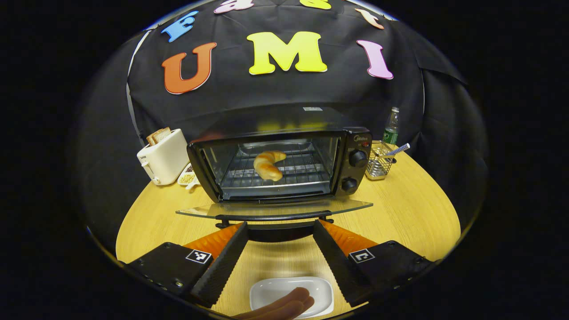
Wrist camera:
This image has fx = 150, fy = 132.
* **the black electric oven near [356, 142] vs the surface at [343, 230] nearer camera:** surface at [343, 230]
* **direct distance the black electric oven near [356, 142]–the croissant near [268, 164] (cm):** 17.1
* **estimated 3D distance, the surface at [327, 164] to the white toaster near [163, 155] (cm):** 48.2
* **the white toaster near [163, 155] distance to camera (cm):** 33.7
* **depth to the croissant near [268, 164] (cm):** 28.2
* **depth to the surface at [376, 138] (cm):** 62.5
* **viewer distance to the surface at [333, 73] (cm):** 46.7
